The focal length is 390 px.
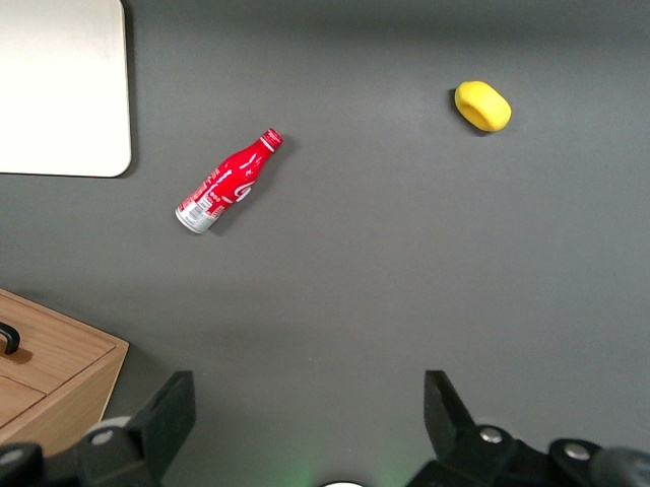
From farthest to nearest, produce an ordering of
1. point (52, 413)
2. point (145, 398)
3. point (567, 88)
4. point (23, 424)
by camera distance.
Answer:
point (145, 398)
point (567, 88)
point (52, 413)
point (23, 424)

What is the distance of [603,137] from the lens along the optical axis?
1.920ft

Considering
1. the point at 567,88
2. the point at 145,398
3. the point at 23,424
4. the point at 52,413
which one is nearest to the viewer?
the point at 23,424

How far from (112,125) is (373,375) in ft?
1.876

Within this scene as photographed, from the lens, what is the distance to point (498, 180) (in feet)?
1.959

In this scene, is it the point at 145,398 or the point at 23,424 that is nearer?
the point at 23,424

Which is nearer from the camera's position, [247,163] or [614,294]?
[247,163]

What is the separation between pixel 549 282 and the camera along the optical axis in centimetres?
62.1

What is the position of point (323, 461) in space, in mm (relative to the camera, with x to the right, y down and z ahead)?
(-11, 378, 675)

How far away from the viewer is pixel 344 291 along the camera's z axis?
0.628 m

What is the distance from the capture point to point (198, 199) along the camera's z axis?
0.554 m

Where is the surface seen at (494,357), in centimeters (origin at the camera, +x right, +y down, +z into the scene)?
(27.1, 18.8, 64.2)

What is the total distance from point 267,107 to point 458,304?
1.409ft

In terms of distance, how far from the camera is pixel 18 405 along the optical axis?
0.452 meters

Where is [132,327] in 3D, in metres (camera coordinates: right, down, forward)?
(-0.325, 0.137, 0.641)

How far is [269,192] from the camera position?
23.85 inches

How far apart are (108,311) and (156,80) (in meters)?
0.376

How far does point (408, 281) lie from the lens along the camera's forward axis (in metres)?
0.624

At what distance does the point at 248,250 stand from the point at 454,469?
1.851 ft

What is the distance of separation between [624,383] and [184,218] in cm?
75.4

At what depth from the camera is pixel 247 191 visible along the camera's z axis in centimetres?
57.5

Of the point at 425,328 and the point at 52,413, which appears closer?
the point at 52,413

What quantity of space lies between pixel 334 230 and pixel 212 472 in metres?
0.478
